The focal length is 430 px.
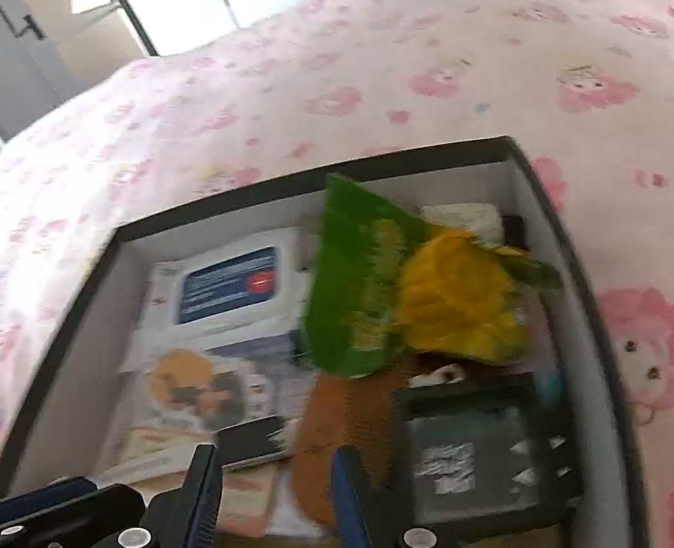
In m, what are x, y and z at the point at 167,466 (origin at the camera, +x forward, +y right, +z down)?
(0.204, -0.091, 0.103)

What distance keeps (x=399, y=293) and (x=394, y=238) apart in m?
0.036

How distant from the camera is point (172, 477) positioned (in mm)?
199

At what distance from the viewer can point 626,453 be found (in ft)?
0.351

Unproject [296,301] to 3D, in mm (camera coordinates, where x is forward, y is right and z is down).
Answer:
(246, -23, 16)

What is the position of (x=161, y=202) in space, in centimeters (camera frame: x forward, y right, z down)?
(49.2, -20.9, -9.2)

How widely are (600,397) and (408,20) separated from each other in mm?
675

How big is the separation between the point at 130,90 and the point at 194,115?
1.123ft

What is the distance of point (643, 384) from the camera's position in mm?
169

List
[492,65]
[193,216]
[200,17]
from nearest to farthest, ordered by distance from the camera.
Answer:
1. [193,216]
2. [492,65]
3. [200,17]

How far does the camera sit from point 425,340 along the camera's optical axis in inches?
8.03

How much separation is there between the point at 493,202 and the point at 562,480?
17.2 centimetres

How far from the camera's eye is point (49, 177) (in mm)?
723

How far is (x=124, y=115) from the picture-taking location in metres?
0.768

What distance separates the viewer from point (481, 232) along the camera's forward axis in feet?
0.809

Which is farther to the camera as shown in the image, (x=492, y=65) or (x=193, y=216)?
(x=492, y=65)

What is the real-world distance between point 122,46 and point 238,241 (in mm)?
1888

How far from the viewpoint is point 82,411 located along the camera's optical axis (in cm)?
23.4

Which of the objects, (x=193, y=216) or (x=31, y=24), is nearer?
(x=193, y=216)

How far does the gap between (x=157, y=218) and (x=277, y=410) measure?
173mm

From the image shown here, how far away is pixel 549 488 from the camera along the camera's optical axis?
0.508 feet

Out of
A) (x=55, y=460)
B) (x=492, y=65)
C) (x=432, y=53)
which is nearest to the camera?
(x=55, y=460)

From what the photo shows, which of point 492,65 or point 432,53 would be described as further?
point 432,53
